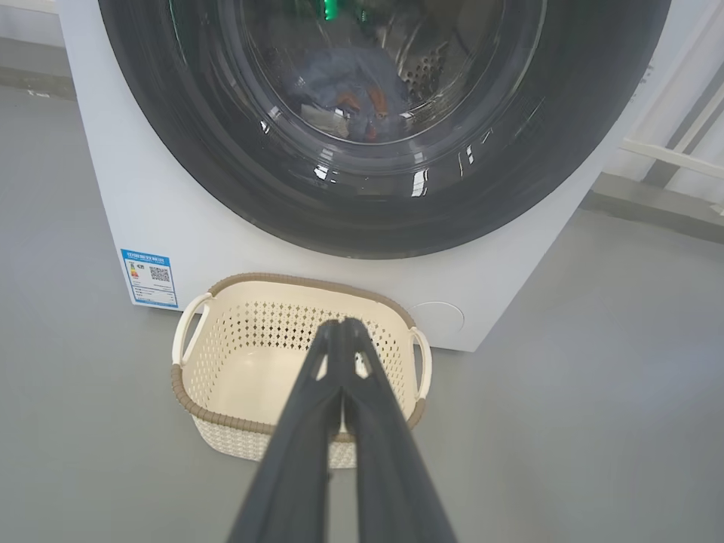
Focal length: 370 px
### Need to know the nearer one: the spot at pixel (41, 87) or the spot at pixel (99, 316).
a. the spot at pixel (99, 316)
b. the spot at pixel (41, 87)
a. the spot at pixel (99, 316)

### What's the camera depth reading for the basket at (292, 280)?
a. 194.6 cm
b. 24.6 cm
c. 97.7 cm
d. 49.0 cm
d. 49.0 cm

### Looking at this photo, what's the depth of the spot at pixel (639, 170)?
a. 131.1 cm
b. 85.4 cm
a. 131.1 cm

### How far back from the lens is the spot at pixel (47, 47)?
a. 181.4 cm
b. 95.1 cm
b. 95.1 cm

